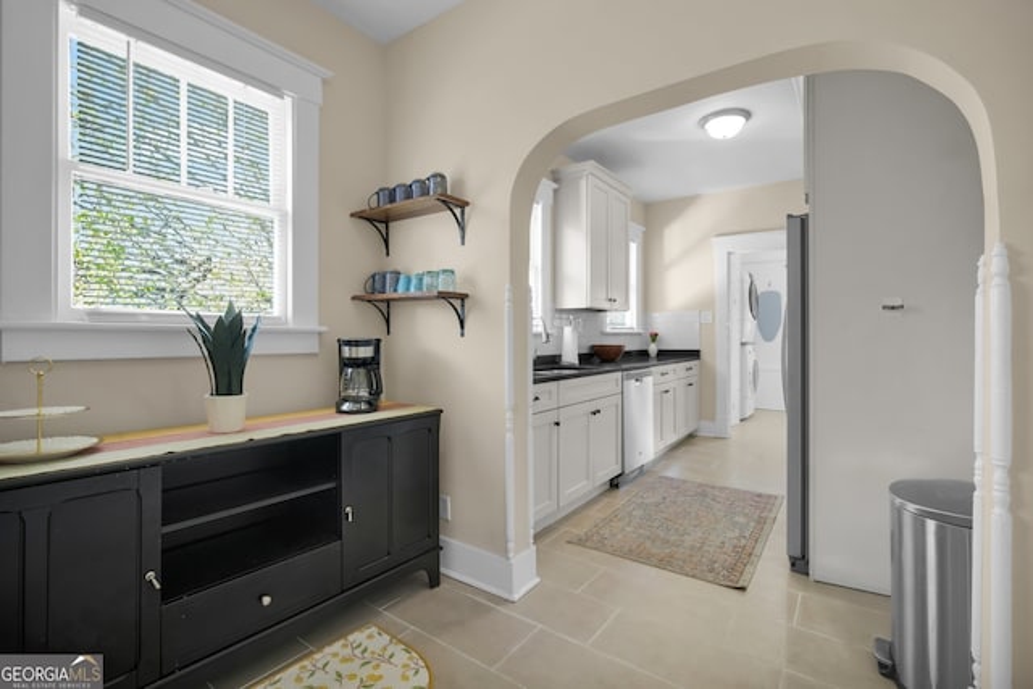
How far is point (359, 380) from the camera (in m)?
2.270
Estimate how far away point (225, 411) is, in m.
1.754
